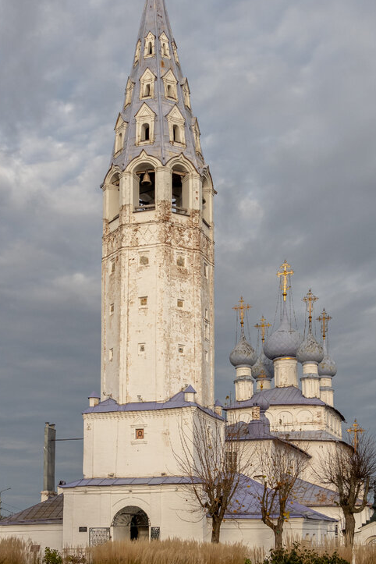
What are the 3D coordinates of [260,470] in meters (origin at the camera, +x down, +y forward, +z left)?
(11.14, 46.40, -4.32)

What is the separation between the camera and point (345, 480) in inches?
1447

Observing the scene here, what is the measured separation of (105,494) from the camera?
3460 centimetres

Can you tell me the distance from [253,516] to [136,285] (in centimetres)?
1186

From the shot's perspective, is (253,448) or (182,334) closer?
(182,334)

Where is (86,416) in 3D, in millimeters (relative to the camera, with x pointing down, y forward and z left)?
(6247, 36246, 4676)

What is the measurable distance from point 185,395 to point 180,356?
86.1 inches

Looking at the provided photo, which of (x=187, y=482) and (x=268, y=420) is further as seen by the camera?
(x=268, y=420)

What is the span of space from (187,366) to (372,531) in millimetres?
14610

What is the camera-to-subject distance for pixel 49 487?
142 feet

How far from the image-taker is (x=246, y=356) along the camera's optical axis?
62461 mm

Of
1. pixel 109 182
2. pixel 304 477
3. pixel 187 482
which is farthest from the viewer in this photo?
pixel 304 477

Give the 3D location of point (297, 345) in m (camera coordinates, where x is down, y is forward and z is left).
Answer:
(5.09, 62.54, -8.71)

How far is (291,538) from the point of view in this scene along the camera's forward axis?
32348 mm

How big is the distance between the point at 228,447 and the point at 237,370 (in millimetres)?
15128

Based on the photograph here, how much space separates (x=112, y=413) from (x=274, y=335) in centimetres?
2935

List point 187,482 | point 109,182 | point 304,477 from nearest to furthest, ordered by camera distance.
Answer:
1. point 187,482
2. point 109,182
3. point 304,477

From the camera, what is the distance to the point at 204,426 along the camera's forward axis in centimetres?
3640

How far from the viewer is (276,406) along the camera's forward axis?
197 ft

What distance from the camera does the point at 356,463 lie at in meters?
38.0

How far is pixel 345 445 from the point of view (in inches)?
2364

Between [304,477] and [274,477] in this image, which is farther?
[304,477]

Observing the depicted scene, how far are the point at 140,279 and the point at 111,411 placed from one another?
6.37 meters
